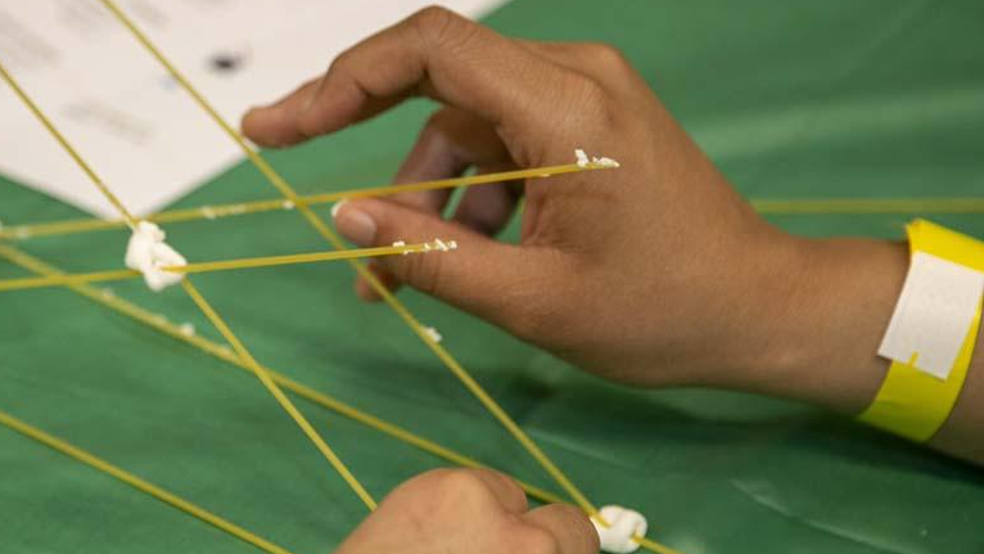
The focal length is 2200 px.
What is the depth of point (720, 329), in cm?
62.1
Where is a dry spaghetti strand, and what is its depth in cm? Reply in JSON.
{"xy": [113, 273], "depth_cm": 67.8}
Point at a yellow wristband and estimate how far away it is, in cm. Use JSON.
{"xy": [912, 374], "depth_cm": 62.5}
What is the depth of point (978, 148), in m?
0.749
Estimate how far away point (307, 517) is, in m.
0.637
